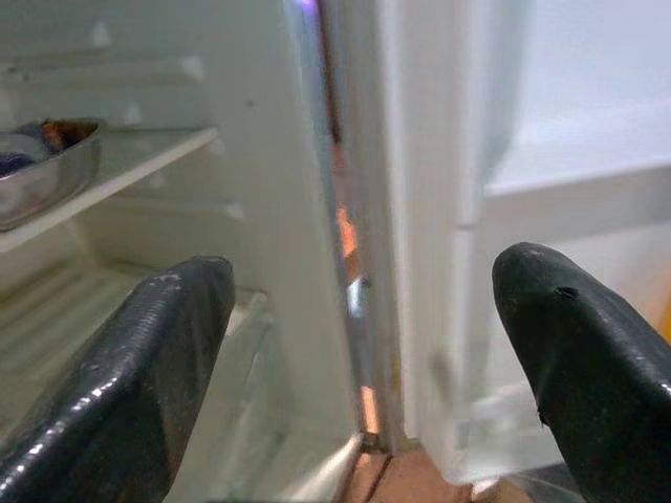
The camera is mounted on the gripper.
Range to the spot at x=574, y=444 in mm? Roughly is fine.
The camera is 72 mm from the spot at x=574, y=444.

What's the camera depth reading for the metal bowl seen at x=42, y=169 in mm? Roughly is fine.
Maybe 243 mm.

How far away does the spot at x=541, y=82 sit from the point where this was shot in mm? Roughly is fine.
I'd say 305 mm.

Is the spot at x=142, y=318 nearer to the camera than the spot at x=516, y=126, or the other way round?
It's the spot at x=142, y=318.

